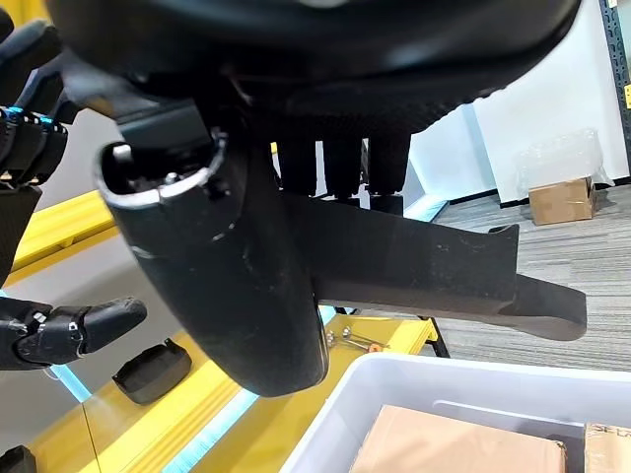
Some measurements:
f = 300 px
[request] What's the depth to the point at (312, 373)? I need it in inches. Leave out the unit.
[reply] 3
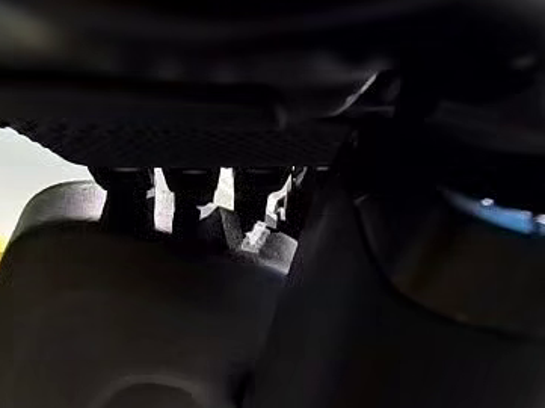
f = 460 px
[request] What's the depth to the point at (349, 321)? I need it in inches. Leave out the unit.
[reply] 3
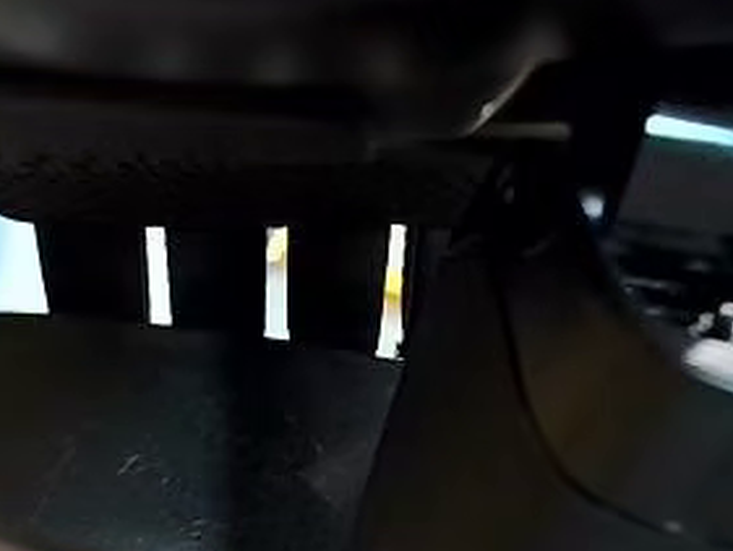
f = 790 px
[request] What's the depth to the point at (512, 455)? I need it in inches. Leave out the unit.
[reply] 3
